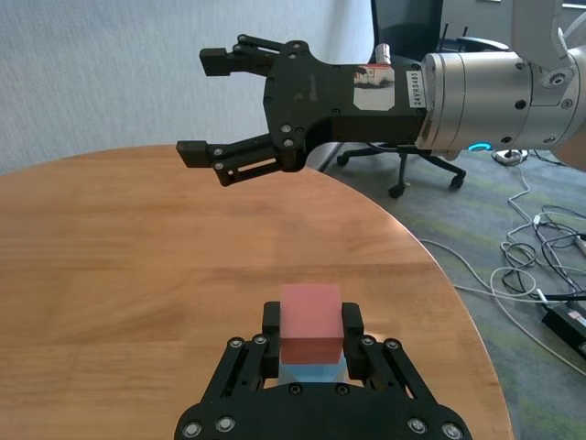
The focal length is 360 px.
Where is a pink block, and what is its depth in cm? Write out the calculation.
Position in the image: (312, 332)
Edge pixels: (311, 284), (311, 363)
Size in pixels = 363 - 284 = 79 px
Physical size ≈ 3.8 cm
Depth = focal length * physical size / size in pixels = 360 * 3.8 / 79 = 17.3 cm
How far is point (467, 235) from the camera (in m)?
1.508
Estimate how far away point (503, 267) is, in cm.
137.5
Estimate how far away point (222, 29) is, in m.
0.778
